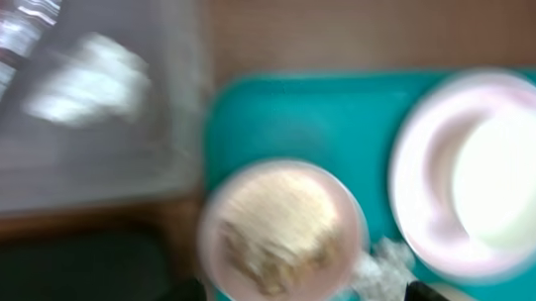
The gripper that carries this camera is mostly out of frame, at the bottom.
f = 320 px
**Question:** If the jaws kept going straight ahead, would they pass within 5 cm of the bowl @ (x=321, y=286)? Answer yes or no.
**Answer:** no

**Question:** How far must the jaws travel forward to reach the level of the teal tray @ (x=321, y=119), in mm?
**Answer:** 202 mm

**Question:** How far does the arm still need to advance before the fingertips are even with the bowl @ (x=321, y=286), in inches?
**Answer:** 5.0 in

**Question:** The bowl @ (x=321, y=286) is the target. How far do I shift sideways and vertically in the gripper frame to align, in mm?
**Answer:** right 13 mm and down 122 mm

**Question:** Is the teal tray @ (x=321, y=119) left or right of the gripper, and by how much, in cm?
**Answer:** right 1.3 cm

